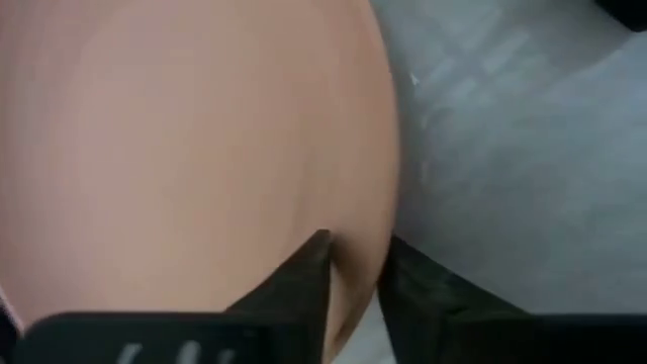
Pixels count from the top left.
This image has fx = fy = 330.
Estimate how far from the lens the light pink plate seen at (182, 152) is.
[1] 0.142 metres
[2] 0.254 metres

1

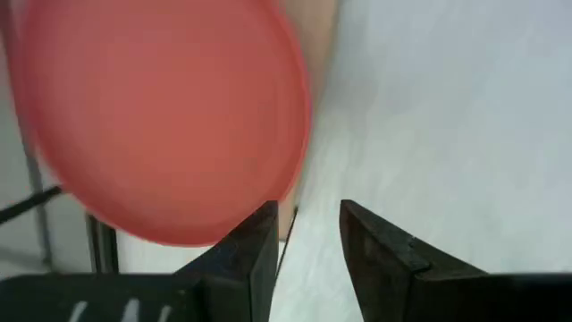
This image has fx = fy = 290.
Estimate how far from the lens the spot at pixel (288, 280) is.
[1] 0.662 metres
[2] 0.311 metres

2

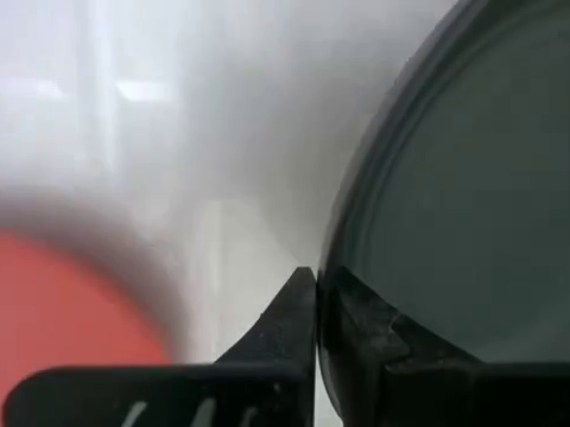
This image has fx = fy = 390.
Estimate how far from the lens the spot at pixel (473, 314) is.
[1] 0.145 metres
[2] 0.016 metres
[3] 0.033 metres
[4] 0.069 metres

1

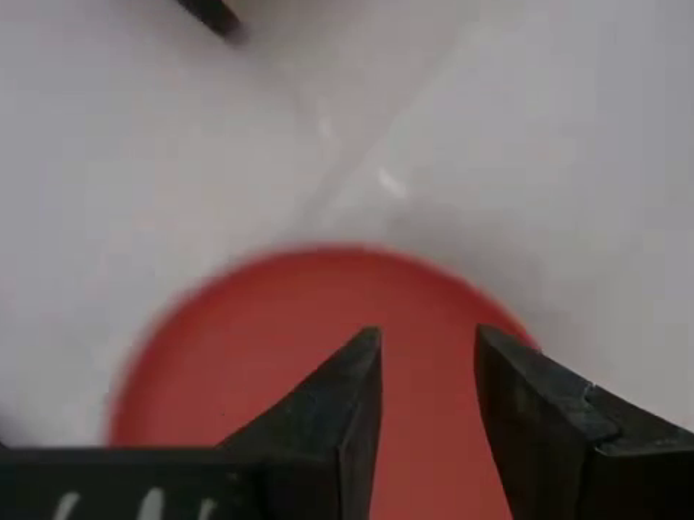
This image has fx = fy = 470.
Estimate how far from the lens the red plate seen at (257, 359) is.
[1] 0.115 metres
[2] 0.230 metres

2

